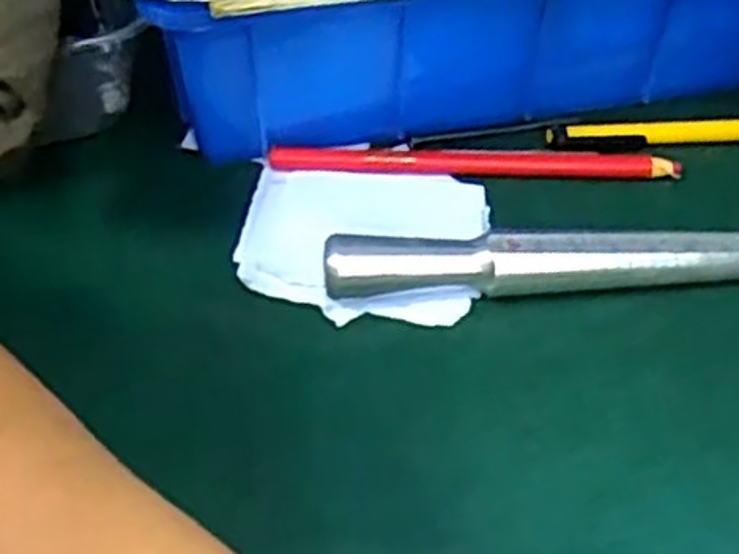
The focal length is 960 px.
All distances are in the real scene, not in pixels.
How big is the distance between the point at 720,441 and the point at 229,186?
20.7 centimetres

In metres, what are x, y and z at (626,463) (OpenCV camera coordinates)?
(0.086, 0.062, 0.314)

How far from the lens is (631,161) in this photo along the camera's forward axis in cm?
38.2

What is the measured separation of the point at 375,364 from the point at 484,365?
0.04 m

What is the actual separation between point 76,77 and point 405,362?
0.621 ft

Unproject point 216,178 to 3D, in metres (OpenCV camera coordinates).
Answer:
(-0.060, -0.039, 0.383)

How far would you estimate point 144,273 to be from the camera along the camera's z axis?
14.07 inches

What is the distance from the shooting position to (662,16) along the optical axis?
1.189 feet

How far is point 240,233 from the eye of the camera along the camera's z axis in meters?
0.36

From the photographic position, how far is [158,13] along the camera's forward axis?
0.31 meters

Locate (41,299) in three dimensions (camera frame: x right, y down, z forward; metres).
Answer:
(-0.114, 0.008, 0.348)

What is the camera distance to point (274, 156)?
0.38 meters

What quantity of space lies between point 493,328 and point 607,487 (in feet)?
0.23

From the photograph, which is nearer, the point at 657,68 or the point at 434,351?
the point at 434,351

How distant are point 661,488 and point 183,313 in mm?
175

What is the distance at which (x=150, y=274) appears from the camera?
357 mm

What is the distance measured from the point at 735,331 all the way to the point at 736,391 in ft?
0.08

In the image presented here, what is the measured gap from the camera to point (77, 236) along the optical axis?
0.37m

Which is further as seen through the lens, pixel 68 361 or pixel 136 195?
pixel 136 195

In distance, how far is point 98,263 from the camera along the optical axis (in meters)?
0.36

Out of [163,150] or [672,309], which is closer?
[672,309]
